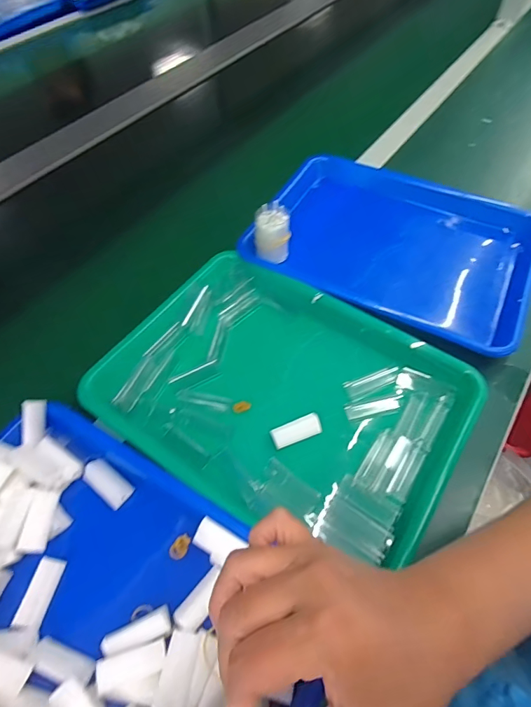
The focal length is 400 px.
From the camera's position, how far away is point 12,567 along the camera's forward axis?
31.9 centimetres

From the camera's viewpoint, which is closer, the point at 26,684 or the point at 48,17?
the point at 26,684

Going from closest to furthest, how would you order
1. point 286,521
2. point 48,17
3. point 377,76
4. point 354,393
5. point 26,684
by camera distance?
point 286,521
point 26,684
point 354,393
point 377,76
point 48,17

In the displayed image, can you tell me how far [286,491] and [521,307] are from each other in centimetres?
32.2

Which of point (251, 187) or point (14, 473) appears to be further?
point (251, 187)

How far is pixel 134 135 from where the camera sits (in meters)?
0.94

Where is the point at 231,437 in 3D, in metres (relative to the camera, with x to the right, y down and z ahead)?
(-0.033, 0.081, 0.384)

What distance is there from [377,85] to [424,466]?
33.15 inches

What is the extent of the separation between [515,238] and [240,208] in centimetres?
69.0

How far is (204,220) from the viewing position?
104.0 centimetres

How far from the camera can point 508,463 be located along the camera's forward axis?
0.72 m

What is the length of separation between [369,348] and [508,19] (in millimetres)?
984

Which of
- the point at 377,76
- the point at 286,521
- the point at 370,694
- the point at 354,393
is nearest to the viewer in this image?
the point at 370,694

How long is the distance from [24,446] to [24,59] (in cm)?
159.8

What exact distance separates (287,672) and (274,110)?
3.506 feet

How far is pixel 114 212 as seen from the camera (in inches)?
37.31

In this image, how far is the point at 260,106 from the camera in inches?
37.89

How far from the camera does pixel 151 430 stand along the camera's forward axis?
375 mm

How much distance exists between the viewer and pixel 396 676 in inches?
6.58

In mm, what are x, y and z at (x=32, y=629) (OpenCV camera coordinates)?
(-172, 204, 294)

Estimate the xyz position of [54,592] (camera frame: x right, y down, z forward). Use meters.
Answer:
(-0.166, 0.188, 0.313)

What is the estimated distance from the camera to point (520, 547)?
0.763 ft

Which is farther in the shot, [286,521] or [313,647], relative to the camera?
[286,521]
